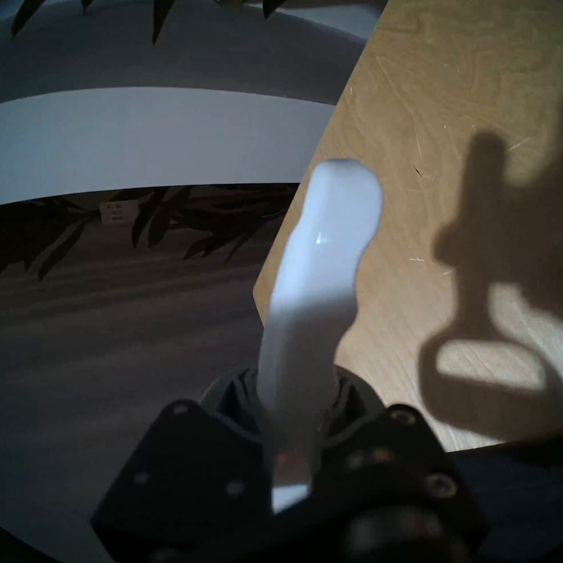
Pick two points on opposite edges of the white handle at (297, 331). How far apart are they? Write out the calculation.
True size ≈ 2.3 cm
Opposite edges: (265, 324), (339, 341)
Size in pixels = √((339 − 265)² + (341 − 324)²) = 76 px
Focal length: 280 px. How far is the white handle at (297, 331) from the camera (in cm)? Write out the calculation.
Distance from the camera = focal length × true size / size in pixels = 280 × 2.3 / 76 = 8.5 cm
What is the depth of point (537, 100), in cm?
11.2
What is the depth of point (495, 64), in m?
0.125
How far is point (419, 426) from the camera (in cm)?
7.1
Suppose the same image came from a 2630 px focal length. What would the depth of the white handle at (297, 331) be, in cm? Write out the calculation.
Distance from the camera = focal length × true size / size in pixels = 2630 × 2.3 / 76 = 79.6 cm
